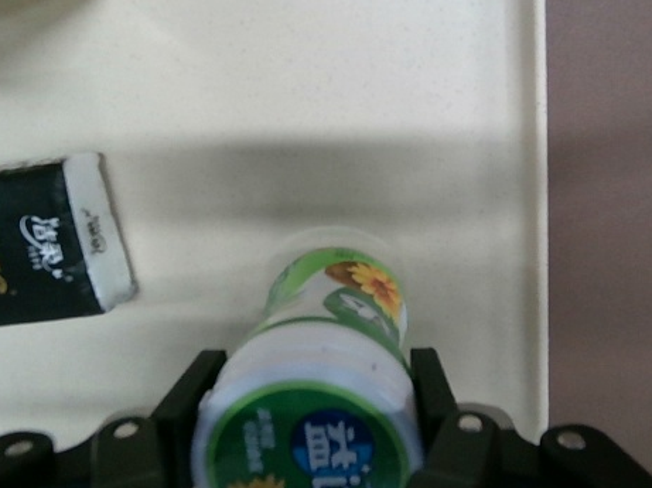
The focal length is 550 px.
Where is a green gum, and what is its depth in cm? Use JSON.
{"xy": [321, 379], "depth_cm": 11.4}
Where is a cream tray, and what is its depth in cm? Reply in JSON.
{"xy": [364, 54], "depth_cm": 18.1}
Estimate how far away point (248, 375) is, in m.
0.12
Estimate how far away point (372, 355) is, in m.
0.12
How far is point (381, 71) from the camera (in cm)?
18.2
